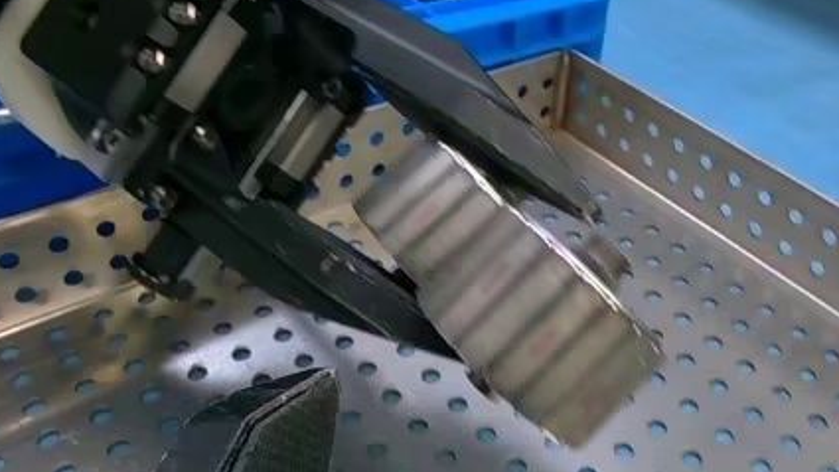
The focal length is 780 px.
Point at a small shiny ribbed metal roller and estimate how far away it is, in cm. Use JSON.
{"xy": [528, 307], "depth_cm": 11.9}
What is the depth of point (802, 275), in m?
0.286
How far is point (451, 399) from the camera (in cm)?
23.9
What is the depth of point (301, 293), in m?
0.149
